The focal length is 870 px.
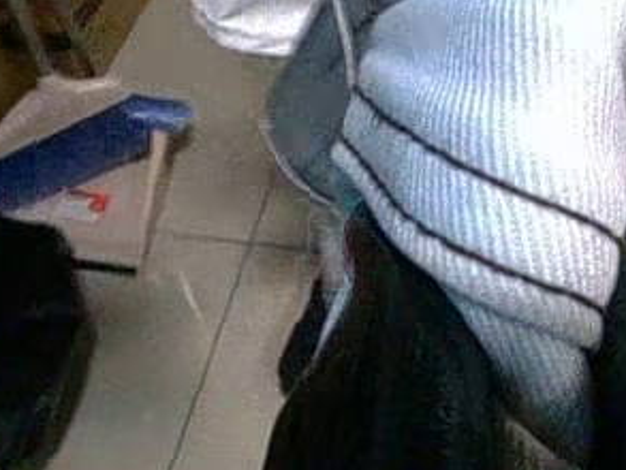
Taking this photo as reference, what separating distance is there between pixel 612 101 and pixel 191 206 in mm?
1072

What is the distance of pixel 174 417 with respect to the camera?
976 millimetres

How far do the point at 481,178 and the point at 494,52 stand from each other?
0.011 meters

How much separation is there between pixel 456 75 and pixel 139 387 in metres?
0.972

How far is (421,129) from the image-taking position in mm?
68

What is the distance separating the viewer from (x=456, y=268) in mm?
63

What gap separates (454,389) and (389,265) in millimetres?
12

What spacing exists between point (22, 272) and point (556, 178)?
974 millimetres

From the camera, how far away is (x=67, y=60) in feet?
3.927

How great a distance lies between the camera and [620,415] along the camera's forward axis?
60mm

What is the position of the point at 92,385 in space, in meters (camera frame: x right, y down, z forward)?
(-0.235, 0.162, 1.014)

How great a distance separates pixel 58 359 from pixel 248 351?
19.7 centimetres

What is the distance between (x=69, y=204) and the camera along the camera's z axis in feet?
3.806

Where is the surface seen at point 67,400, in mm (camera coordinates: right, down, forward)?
(-260, 176, 1008)

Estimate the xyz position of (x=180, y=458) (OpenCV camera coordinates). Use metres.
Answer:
(-0.132, 0.229, 0.952)

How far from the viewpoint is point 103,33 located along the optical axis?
1.261 m

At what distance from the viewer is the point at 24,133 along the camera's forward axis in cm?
109.7

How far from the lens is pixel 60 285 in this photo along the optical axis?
97.0cm
